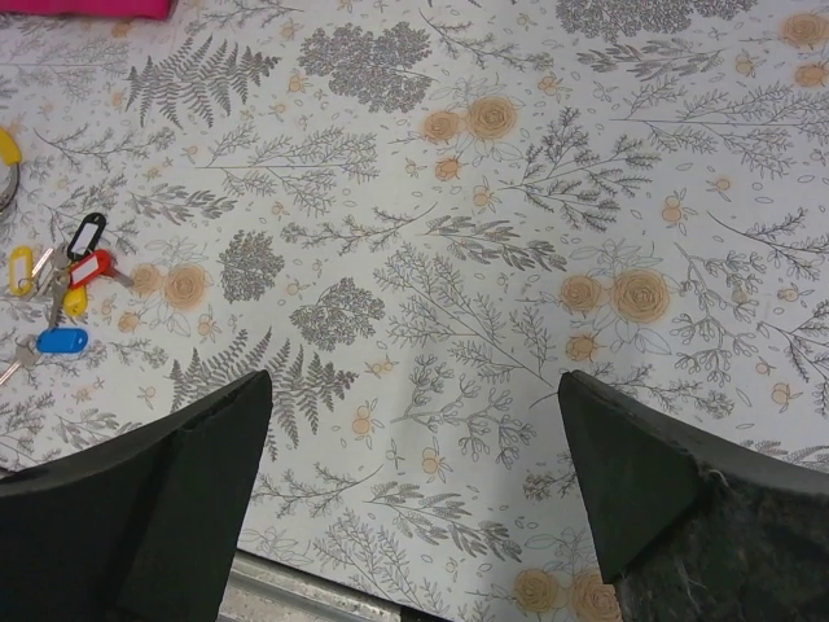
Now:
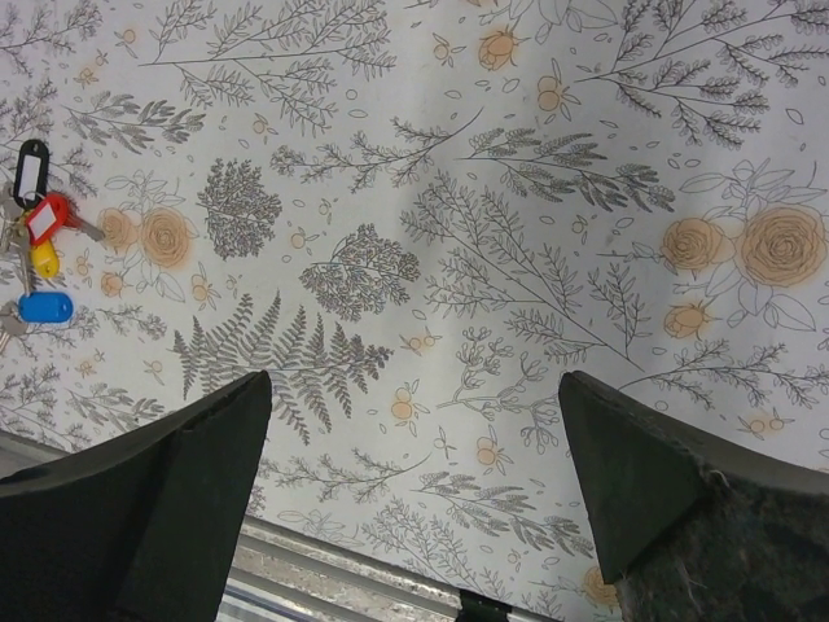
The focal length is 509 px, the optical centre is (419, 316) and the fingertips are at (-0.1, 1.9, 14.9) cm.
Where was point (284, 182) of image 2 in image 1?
[288, 247]
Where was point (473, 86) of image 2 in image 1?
[430, 189]
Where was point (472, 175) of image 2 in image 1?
[427, 245]
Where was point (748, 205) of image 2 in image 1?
[614, 268]
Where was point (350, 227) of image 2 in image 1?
[334, 279]
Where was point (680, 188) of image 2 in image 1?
[569, 256]
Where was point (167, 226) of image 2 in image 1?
[189, 277]
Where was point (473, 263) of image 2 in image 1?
[425, 306]
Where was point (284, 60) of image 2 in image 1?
[301, 169]
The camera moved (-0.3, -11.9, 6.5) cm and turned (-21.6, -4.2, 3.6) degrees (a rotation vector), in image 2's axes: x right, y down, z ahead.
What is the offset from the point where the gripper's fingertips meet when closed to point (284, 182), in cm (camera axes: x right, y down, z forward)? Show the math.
Match in image 1: (288, 247)
Lens distortion: small
Corrected for the turn = (288, 247) rotated by (21.6, 4.2, -3.6) degrees = (302, 42)
Parallax in y = 42 - 182 = -140 px
Pixels from centre = 42 - 316 = -274 px
Depth = (focal length × move down - pixels from centre × move ahead) / parallax = (509 × (-11.9) - (-274) × 6.5) / (-140) = (-6057.1 - (-1781)) / (-140) = -4276.1 / (-140) = 30.5 cm
Right of the camera = (x - centre x) × depth / focal length = (284 - 419) × 30.5 / 509 = -8.1 cm
Down from the camera = (y - centre y) × depth / focal length = (182 - 316) × 30.5 / 509 = -8.0 cm
Offset = (right, down, depth) - fingertips = (-8.1, -8.0, 30.5) - (-0.1, 1.9, 14.9) = (-8.0, -9.9, 15.6) cm
Between the fingers? no
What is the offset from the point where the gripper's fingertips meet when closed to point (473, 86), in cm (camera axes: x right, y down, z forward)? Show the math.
Match in image 1: (430, 189)
Lens distortion: small
Corrected for the turn = (430, 189) rotated by (21.6, 4.2, -3.6) degrees = (457, -52)
Parallax in y = -52 - 86 = -138 px
Pixels from centre = -52 - 316 = -368 px
Depth = (focal length × move down - pixels from centre × move ahead) / parallax = (509 × (-11.9) - (-368) × 6.5) / (-138) = (-6057.1 - (-2392)) / (-138) = -3665.1 / (-138) = 26.6 cm
Right of the camera ≈ 2.9 cm
Down from the camera ≈ -12.2 cm
Offset = (right, down, depth) - fingertips = (2.9, -12.2, 26.6) - (-0.1, 1.9, 14.9) = (3.0, -14.1, 11.7) cm
Between the fingers? no
